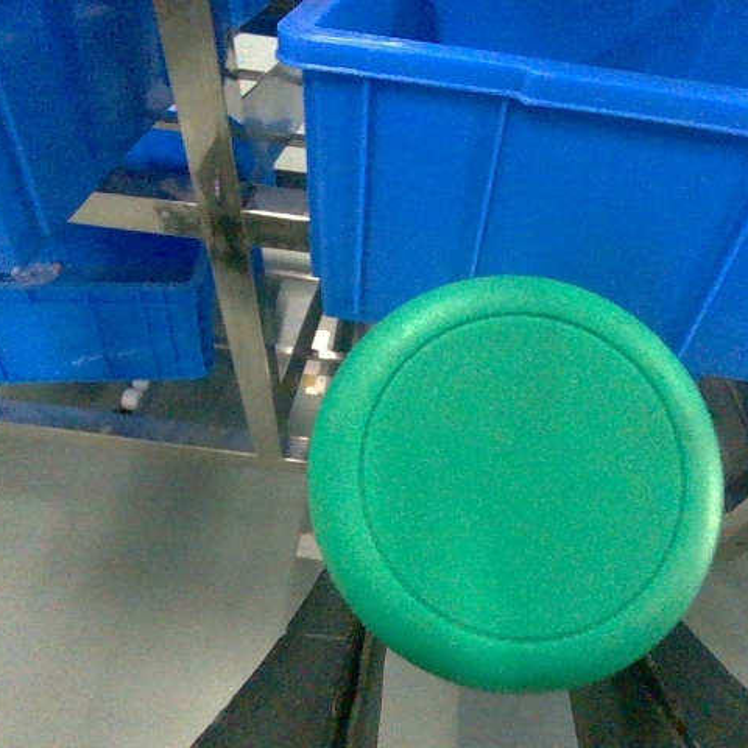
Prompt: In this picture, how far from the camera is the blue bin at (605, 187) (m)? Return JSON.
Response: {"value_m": 0.317}

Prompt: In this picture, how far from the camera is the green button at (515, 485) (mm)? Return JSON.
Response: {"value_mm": 65}

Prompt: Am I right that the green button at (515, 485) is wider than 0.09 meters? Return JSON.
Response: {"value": false}

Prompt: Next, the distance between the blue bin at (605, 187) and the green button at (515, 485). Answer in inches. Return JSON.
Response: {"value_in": 11.4}

